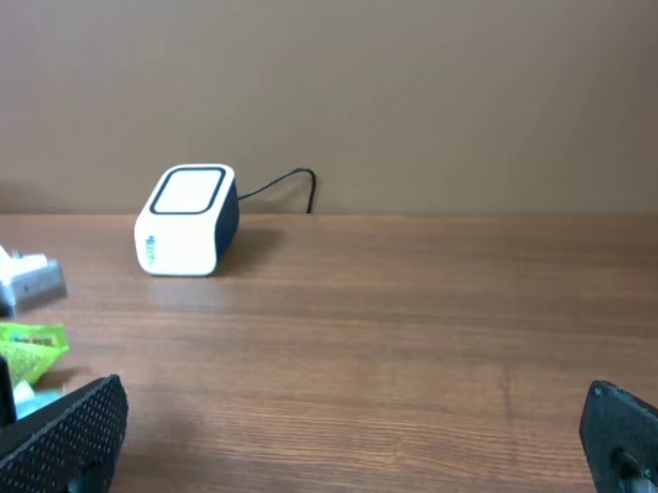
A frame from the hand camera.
the green plastic packet forward offset from the fingertips along the approach axis: 0.213 metres.
lateral correction for the green plastic packet: Left: 0.246 metres.
